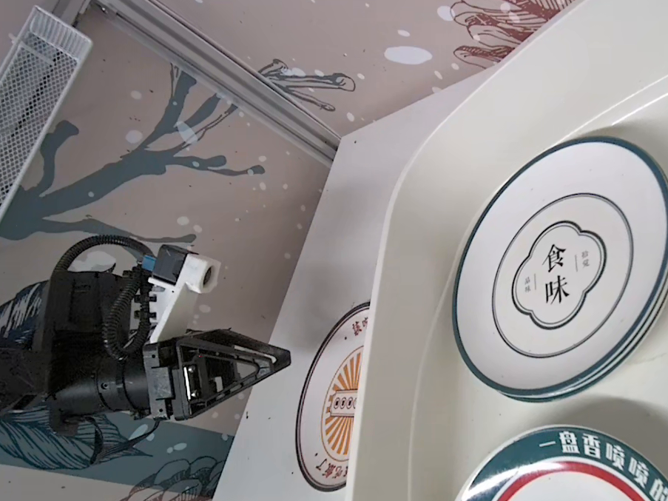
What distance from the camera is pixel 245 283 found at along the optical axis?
0.826 meters

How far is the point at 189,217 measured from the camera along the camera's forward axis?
0.802 metres

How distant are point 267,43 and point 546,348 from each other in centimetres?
58.0

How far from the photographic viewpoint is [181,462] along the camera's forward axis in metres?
0.765

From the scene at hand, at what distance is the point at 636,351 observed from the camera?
263 mm

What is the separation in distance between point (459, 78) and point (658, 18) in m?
0.337

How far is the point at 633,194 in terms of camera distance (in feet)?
0.937

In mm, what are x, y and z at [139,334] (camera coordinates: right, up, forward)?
(-167, -76, 512)

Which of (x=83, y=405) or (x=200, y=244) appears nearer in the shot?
(x=83, y=405)

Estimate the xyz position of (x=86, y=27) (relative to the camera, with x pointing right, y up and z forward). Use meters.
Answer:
(-0.289, 0.253, 0.766)

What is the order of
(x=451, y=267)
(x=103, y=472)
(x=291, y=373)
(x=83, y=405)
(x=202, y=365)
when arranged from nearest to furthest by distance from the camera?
(x=451, y=267) < (x=202, y=365) < (x=83, y=405) < (x=291, y=373) < (x=103, y=472)

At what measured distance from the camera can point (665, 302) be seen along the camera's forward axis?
0.849 ft

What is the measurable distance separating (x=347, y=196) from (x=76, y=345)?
0.359 m

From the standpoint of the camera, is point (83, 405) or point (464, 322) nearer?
point (464, 322)

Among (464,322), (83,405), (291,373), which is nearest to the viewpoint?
(464,322)

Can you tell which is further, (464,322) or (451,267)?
(451,267)

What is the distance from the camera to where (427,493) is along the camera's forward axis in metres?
0.325

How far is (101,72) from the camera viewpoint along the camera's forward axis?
77.1 centimetres

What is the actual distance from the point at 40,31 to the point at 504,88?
54.7cm

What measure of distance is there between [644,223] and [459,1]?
0.341 meters

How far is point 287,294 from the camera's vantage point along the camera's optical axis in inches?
30.31

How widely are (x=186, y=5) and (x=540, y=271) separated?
23.68 inches

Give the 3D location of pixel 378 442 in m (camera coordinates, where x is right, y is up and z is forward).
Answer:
(0.030, -0.120, 0.327)
